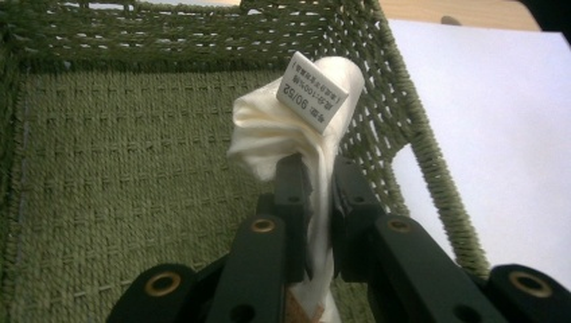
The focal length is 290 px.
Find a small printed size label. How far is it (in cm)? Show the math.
Position in the image: (311, 96)
Endpoints: (294, 111), (323, 74)
Apparent size = sqrt((323 - 294)^2 + (111 - 74)^2) = 47 px
Real size ≈ 1.5 cm
Distance from the camera = focal length * real size / apparent size = 290 * 1.5 / 47 = 9.3 cm
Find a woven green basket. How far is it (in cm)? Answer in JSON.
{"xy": [125, 195], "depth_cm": 21.7}
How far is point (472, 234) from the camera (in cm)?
15.8
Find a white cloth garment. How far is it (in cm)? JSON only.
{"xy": [274, 135], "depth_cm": 10.5}
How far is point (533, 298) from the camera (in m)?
0.052
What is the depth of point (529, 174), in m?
0.379
